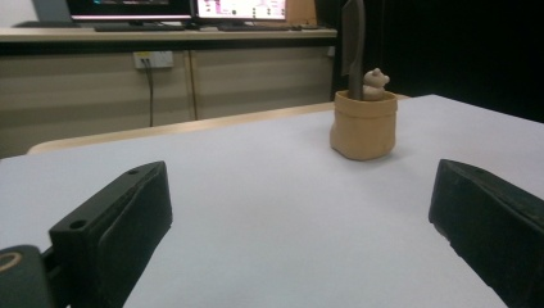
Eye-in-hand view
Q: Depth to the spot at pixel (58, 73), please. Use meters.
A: About 1.156 m.
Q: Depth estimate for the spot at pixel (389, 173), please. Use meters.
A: About 0.331 m.
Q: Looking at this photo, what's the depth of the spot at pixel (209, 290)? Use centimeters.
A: About 18.9 cm.
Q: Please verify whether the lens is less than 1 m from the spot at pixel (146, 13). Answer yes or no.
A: No.
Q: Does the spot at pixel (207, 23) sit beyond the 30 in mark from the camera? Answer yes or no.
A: Yes.
